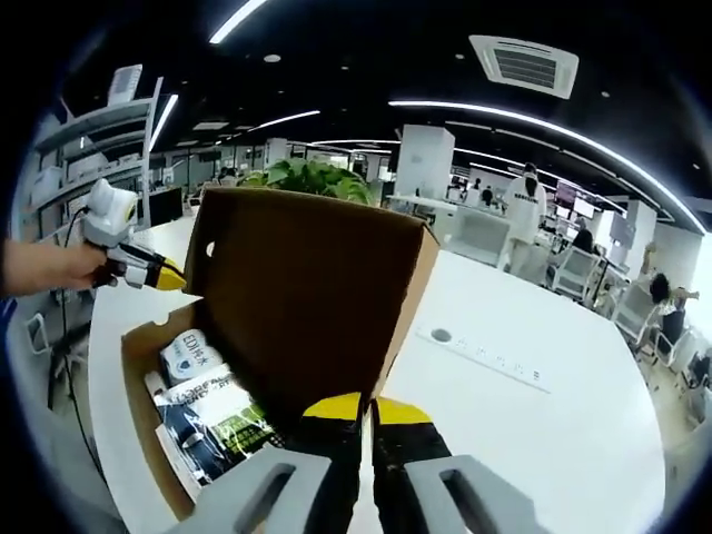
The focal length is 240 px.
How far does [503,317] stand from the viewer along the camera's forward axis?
51.5 centimetres

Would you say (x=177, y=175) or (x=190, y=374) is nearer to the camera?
(x=190, y=374)

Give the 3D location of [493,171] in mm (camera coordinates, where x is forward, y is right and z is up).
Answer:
(5333, 3568, 3179)

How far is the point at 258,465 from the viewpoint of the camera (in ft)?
0.155

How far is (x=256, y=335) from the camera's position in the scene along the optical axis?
21.5cm

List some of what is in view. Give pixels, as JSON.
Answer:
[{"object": "cardboard shoe box", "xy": [144, 445]}]

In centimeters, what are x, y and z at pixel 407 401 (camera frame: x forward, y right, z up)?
(29.1, 5.7, -15.9)

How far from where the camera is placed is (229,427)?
0.522ft

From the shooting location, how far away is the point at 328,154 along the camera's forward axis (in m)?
5.606

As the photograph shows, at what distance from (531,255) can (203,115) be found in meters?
6.758

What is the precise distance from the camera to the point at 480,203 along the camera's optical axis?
4.850 m

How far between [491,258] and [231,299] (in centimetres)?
178.8

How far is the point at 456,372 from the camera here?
347 mm

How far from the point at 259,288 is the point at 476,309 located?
50.5 centimetres

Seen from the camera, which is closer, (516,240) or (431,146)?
(516,240)

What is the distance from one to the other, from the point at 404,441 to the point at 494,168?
23.376 feet

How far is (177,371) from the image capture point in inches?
7.65

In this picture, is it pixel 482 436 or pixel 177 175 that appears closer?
pixel 482 436
